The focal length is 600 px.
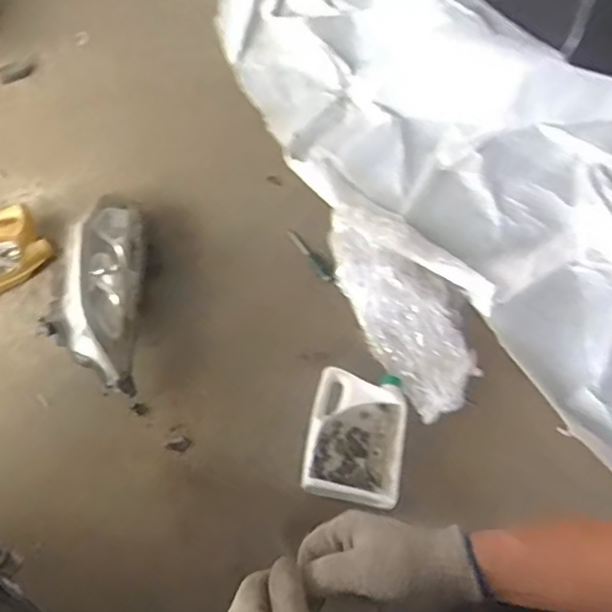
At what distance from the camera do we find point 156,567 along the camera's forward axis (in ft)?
4.223

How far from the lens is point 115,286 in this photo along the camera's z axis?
142.1 centimetres

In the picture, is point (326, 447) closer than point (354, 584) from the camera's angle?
No

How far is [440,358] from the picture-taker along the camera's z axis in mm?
1473

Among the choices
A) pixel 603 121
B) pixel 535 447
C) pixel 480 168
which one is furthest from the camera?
pixel 603 121

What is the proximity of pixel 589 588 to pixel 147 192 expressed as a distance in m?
1.632

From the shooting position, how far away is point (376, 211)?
5.405ft

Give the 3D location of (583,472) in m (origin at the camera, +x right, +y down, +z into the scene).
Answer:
(0.739, 0.445, 1.635)

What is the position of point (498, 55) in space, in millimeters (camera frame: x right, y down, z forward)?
(567, -740, 1833)

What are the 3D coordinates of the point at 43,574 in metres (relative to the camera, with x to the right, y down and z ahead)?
(-0.583, 0.597, 1.285)

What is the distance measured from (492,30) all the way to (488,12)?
2.15 inches

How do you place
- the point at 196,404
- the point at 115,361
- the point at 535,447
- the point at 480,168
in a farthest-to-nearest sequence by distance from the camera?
1. the point at 480,168
2. the point at 535,447
3. the point at 196,404
4. the point at 115,361

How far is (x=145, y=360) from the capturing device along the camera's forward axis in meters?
1.455

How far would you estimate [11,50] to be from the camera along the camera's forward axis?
1971mm

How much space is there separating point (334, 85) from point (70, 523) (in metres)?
1.455

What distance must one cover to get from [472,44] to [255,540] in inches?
60.75

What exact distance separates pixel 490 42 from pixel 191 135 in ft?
3.082

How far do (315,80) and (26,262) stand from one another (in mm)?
1061

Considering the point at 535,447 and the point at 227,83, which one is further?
the point at 227,83

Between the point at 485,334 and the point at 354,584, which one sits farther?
the point at 485,334

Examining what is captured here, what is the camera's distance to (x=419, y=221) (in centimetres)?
181.7

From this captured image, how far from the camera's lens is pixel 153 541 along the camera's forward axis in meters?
1.308

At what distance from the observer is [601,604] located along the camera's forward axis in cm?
44.2
